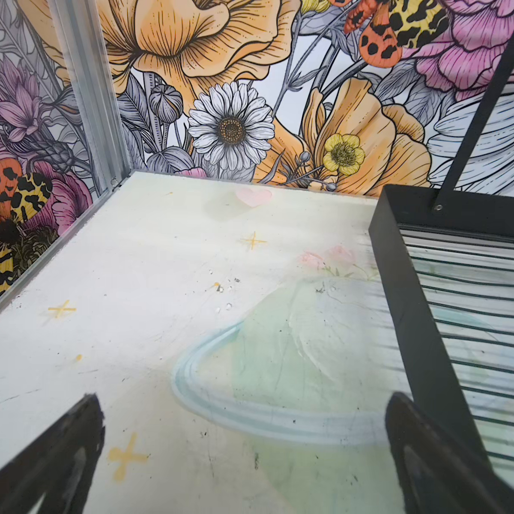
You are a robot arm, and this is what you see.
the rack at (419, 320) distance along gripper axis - 8.6 centimetres
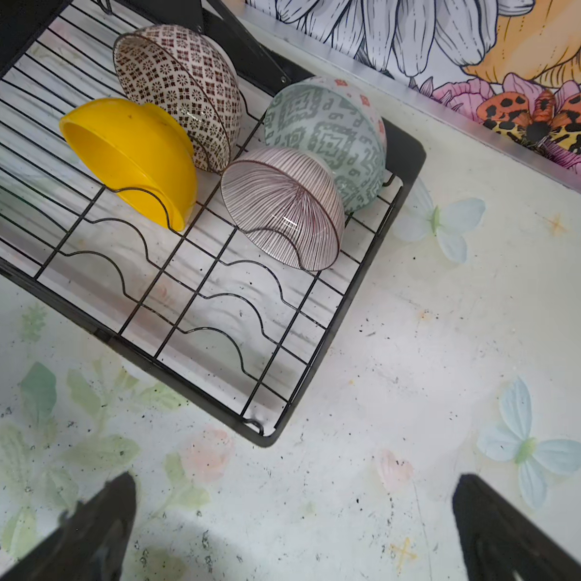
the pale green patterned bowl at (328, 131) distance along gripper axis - 22.7 centimetres
